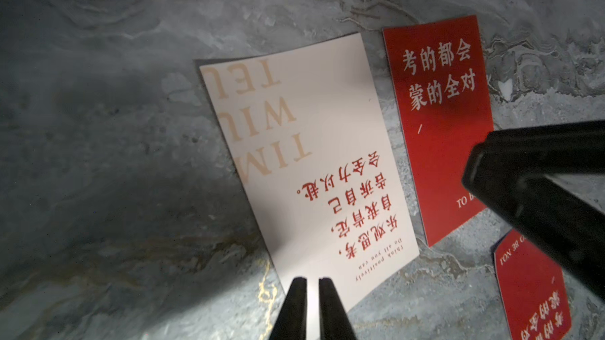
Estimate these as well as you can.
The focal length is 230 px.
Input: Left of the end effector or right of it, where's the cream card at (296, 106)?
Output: left
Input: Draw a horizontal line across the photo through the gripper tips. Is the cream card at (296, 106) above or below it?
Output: above
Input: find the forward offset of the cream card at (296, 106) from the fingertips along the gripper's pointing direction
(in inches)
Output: 2.4 inches
